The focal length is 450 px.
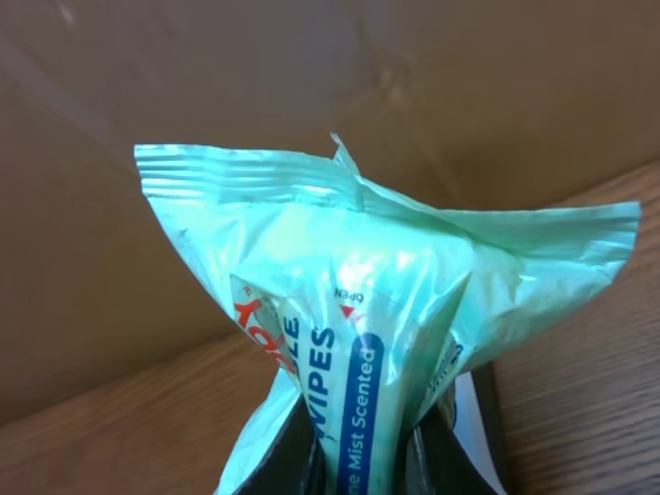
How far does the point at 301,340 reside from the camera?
69 mm

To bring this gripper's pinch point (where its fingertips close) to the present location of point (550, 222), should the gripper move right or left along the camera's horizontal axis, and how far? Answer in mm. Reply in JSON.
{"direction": "right", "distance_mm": 33}

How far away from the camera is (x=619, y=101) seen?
22.3cm

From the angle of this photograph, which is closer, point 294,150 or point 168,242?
point 294,150

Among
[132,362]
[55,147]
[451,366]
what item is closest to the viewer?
[451,366]

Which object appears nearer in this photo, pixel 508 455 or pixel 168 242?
pixel 508 455

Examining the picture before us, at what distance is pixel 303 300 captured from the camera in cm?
7.0

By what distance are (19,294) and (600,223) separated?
370mm

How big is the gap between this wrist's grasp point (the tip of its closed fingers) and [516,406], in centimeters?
15.6

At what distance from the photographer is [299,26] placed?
194 millimetres

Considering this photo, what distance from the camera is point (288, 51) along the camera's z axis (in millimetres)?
202

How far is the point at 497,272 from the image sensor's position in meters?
0.076

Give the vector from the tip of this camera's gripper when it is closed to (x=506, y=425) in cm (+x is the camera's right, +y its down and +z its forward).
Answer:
(8.0, 5.4, 12.0)

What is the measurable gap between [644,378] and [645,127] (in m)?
0.140

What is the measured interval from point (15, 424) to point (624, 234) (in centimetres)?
57.6

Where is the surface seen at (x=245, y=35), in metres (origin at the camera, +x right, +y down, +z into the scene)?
(-0.036, -0.092, 0.196)

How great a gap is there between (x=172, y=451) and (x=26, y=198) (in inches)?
7.78

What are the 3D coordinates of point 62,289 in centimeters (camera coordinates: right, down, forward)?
(-18.7, 2.9, 32.7)

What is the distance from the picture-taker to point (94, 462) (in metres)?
0.377

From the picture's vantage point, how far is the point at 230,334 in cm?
36.5

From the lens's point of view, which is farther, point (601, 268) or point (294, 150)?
point (294, 150)

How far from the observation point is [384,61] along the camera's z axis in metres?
0.206

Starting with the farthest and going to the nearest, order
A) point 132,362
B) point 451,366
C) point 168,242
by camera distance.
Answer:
point 132,362 → point 168,242 → point 451,366

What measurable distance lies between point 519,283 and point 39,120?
238 millimetres

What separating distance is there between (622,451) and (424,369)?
0.577ft

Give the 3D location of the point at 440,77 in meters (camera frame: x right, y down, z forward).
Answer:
(0.054, -0.083, 0.213)

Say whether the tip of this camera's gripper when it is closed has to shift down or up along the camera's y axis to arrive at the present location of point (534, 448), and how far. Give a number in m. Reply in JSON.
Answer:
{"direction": "down", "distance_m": 0.060}
